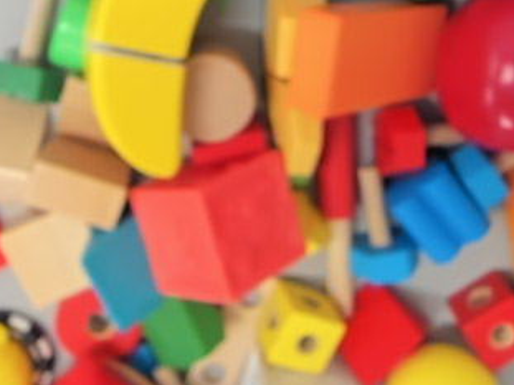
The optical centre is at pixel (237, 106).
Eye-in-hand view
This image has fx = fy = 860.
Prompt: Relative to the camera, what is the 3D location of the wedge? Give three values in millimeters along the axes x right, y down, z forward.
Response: (50, -19, 368)

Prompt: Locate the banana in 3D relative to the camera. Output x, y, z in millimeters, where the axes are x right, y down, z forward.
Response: (-35, -38, 350)

